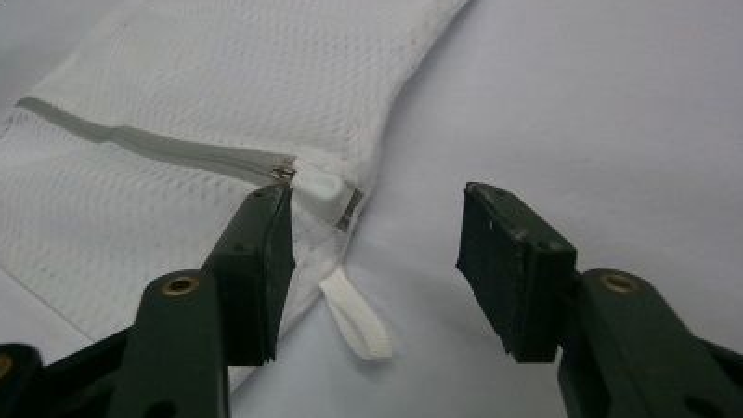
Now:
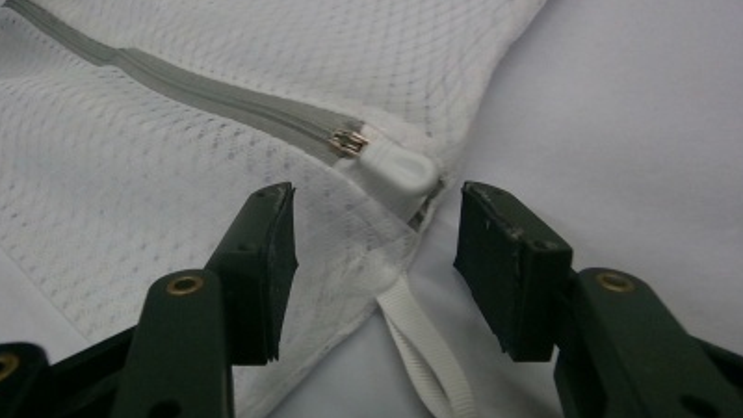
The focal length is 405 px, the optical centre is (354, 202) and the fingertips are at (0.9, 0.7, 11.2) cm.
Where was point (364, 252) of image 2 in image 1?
[308, 252]
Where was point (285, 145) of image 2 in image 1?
[241, 183]
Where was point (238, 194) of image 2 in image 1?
[212, 223]
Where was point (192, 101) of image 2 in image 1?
[172, 160]
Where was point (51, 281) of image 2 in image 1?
[77, 313]
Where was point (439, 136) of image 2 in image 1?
[352, 159]
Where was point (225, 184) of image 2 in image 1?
[202, 218]
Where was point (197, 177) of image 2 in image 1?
[180, 216]
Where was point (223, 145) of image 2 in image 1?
[197, 190]
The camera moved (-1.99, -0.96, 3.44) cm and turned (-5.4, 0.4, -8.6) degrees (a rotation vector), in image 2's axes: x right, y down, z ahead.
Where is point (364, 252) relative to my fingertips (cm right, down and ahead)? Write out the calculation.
Same point in image 1: (308, 252)
Lens distortion: small
With the camera's turn undone = (308, 252) rotated by (5.4, -0.4, 8.6) degrees = (301, 206)
Shift in x = 301 - 364 = -63 px
Pixels from centre = 301 - 354 = -53 px
Depth = (focal length * move right - pixels from centre * move ahead) / shift = (405 * (-1.99) - (-53) * 3.44) / (-63) = (-805.95 - (-182.32)) / (-63) = -623.63 / (-63) = 9.9 cm
Right of the camera = (x - centre x) * depth / focal length = (364 - 354) * 9.9 / 405 = 0.2 cm
Down from the camera = (y - centre y) * depth / focal length = (252 - 202) * 9.9 / 405 = 1.2 cm
From the fingertips = (right, down, depth) - fingertips = (0.2, 1.2, 9.9) - (0.9, 0.7, 11.2) = (-0.7, 0.5, -1.3) cm
Would closing now pinch that exact spot? yes
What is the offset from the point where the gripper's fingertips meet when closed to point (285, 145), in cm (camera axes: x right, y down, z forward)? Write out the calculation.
Same point in image 1: (241, 183)
Lens distortion: small
With the camera's turn undone = (241, 183) rotated by (5.4, -0.4, 8.6) degrees = (244, 127)
Shift in x = 244 - 285 = -41 px
Pixels from centre = 244 - 354 = -110 px
Depth = (focal length * move right - pixels from centre * move ahead) / shift = (405 * (-1.99) - (-110) * 3.44) / (-41) = (-805.95 - (-378.4)) / (-41) = -427.55 / (-41) = 10.4 cm
Right of the camera = (x - centre x) * depth / focal length = (285 - 354) * 10.4 / 405 = -1.8 cm
Down from the camera = (y - centre y) * depth / focal length = (145 - 202) * 10.4 / 405 = -1.5 cm
From the fingertips = (right, down, depth) - fingertips = (-1.8, -1.5, 10.4) - (0.9, 0.7, 11.2) = (-2.7, -2.2, -0.8) cm
Would closing now pinch that exact spot? no
